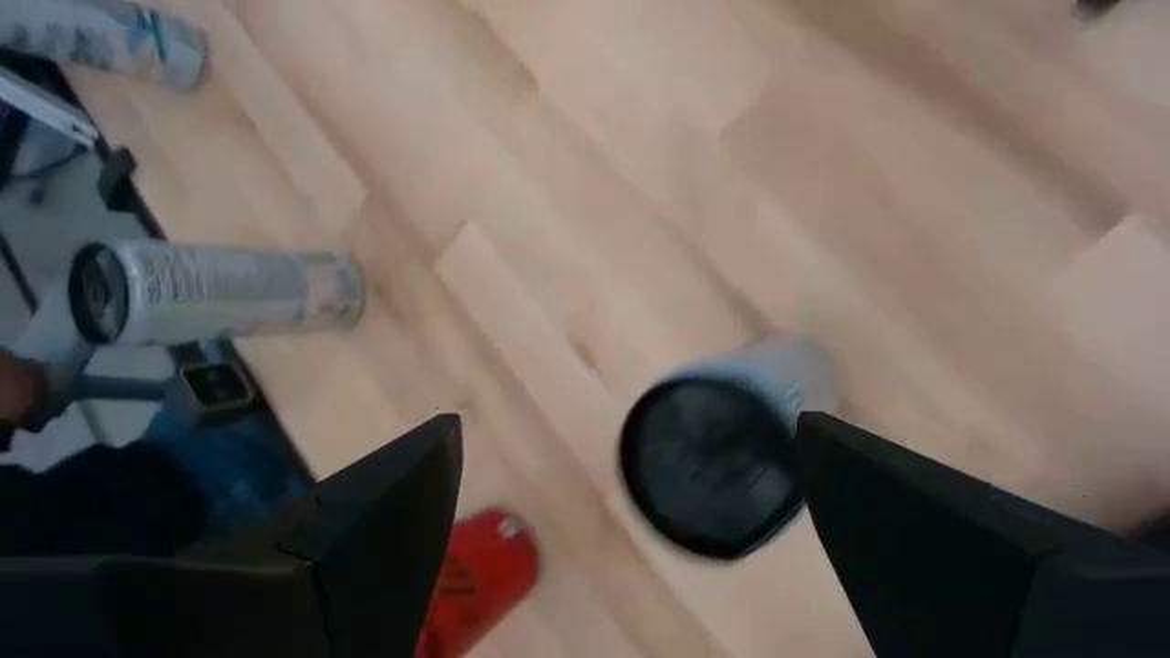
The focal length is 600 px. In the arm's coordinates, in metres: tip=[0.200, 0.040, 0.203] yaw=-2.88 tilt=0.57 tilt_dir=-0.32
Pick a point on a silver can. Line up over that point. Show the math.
Silver can: pixel (719, 456)
Spot straight below the gripper: (731, 384)
Offset right in the image ≈ -0.002 m
Offset up in the image ≈ -0.020 m
Image right, in the arm's axes = (cos(yaw), sin(yaw)) = (cos(-2.88), sin(-2.88)) = (-0.966, -0.259)
Image up, in the arm's axes = (-sin(yaw), cos(yaw)) = (0.259, -0.966)
Move = offset right * image right + offset up * image up = -0.002 * (-0.966, -0.259) + (-0.020) * (0.259, -0.966) = (-0.003, 0.020) m
New position = tip + move = (0.200, 0.040) + (-0.003, 0.020) = (0.197, 0.060) m
Distance to move = sqrt((-0.003)^2 + 0.020^2) = 0.02022 m
Lined up to begin with (within 0.02 m)? 0.02022 >= 0.02, so no
